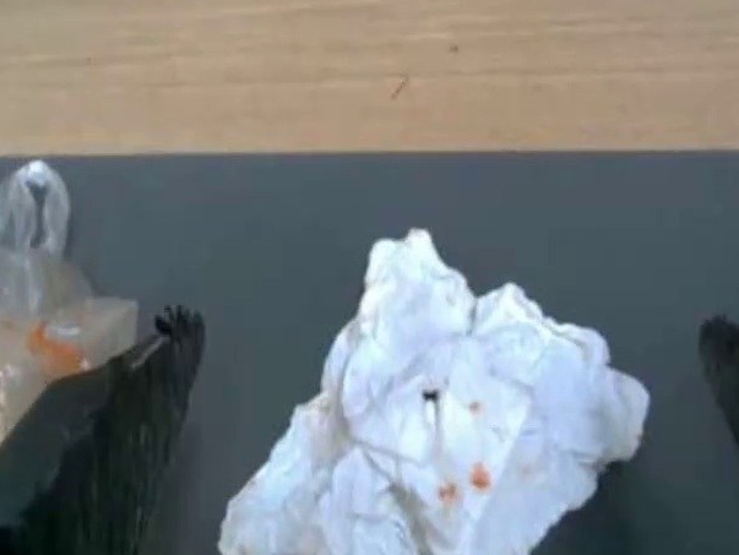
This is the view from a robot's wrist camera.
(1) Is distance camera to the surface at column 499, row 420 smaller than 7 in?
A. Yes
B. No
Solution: A
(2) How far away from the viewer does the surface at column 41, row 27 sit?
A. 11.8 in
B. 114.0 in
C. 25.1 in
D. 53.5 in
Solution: A
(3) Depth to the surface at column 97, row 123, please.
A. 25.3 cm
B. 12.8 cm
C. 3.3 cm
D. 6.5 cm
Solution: A
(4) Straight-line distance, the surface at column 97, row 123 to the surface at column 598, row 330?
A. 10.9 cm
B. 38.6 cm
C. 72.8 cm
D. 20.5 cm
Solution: D
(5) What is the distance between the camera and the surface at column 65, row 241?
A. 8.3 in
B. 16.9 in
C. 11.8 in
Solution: A
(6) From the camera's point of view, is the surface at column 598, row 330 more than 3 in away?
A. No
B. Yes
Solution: B
